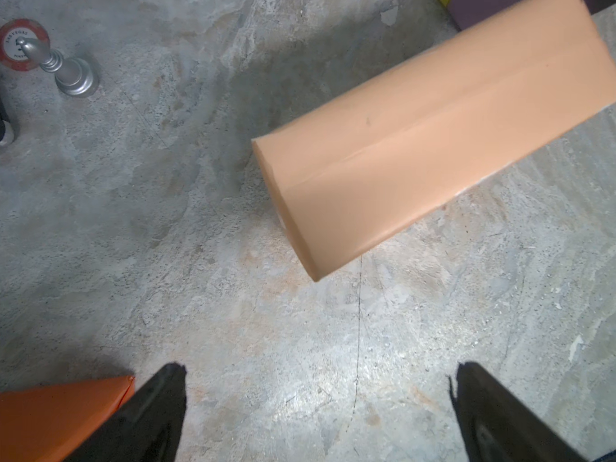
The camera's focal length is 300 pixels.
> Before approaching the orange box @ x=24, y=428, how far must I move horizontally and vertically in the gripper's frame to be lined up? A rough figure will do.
left: 0.17m; down: 0.09m
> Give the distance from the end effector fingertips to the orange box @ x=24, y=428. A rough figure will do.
about 0.19m
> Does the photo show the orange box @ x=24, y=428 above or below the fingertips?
below
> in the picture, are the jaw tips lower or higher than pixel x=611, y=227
lower
